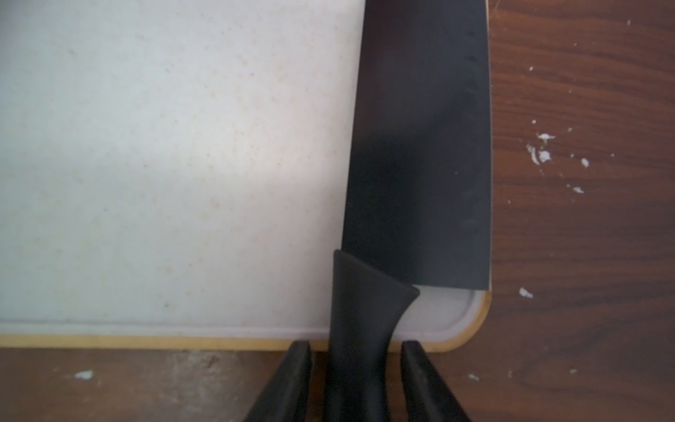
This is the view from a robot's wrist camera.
The approach-axis offset between the TCP and the cutting board at pixel column 164, row 164 is 0.037 m.
The left-right offset of the cutting board at pixel column 164, row 164 with respect to the end effector is 0.079 m left.
